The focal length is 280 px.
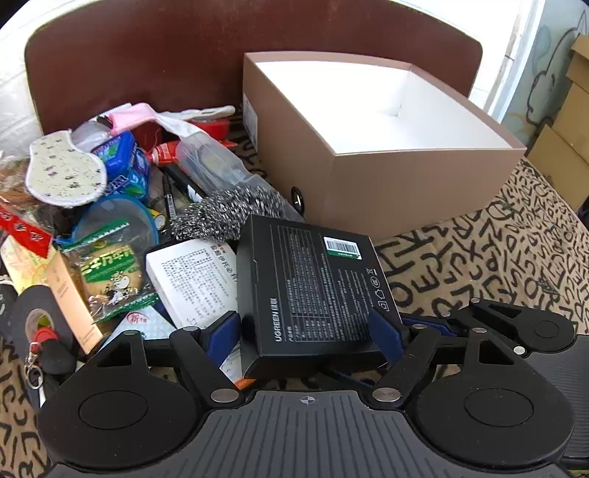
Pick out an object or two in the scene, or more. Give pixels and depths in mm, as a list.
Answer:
- black carton (312, 290): 152 mm
- headboard (183, 55): 277 mm
- cardboard box (387, 191): 218 mm
- patterned bedcover (490, 258): 291 mm

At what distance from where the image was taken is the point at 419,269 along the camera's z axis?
0.267 metres

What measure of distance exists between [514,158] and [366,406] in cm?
35.8

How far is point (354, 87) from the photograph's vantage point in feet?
1.324

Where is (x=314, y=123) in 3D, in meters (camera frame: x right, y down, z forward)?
(0.016, -0.208, 0.417)

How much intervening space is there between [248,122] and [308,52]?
14.1cm

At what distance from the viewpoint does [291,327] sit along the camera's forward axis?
133 millimetres

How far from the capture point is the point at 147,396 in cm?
5.4

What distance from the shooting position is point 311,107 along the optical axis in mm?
409

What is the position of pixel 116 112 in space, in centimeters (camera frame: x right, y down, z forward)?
(-23.6, -17.3, 25.2)

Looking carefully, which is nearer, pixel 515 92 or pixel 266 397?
pixel 266 397

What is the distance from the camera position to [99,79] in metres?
0.238

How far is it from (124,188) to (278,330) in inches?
7.85

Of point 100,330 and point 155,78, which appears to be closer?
point 100,330

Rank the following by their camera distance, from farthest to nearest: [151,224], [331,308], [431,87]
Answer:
[431,87]
[151,224]
[331,308]

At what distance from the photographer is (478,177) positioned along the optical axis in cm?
25.8

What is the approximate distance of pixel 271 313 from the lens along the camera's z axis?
0.134 m

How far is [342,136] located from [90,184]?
0.355 metres
